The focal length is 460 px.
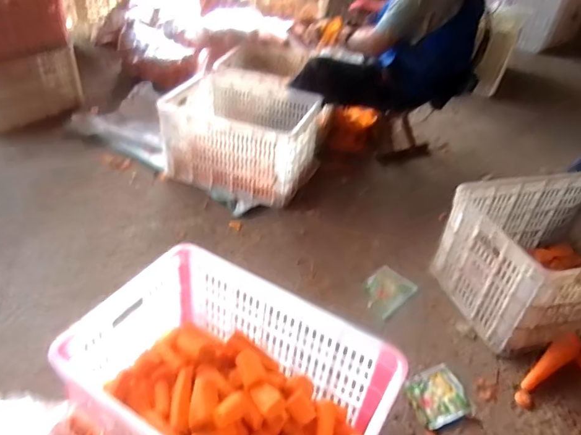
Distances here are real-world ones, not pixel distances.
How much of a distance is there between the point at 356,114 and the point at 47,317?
1.370m

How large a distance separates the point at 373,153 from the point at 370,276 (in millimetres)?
673

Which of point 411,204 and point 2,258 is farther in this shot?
point 411,204

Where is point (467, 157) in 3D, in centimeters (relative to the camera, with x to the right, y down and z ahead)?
(79.0, -26.8, 211.2)

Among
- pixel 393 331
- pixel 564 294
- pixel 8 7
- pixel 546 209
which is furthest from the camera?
pixel 8 7

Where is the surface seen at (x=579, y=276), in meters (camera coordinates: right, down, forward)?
(0.582, 0.120, 0.969)

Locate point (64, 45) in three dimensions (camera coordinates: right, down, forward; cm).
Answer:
(-89.7, -68.5, 174.4)

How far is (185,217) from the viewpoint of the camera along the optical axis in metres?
1.499

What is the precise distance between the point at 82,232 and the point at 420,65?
1.288m

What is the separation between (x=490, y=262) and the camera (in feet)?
3.742

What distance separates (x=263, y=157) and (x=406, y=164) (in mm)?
639

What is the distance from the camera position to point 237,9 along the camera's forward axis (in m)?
2.283

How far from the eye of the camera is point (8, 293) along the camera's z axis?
1.174 m

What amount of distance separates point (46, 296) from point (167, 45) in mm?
1443

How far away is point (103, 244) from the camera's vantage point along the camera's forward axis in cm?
136.4

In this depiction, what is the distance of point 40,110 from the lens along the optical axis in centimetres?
170.1

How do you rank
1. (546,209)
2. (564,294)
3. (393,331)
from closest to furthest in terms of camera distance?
(564,294) < (393,331) < (546,209)

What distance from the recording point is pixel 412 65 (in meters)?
1.675

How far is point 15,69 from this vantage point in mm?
1637

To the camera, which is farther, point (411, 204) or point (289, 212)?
point (411, 204)

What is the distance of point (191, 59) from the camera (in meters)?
2.069

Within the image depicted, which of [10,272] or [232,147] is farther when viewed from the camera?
[232,147]

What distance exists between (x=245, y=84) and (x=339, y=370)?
45.23 inches
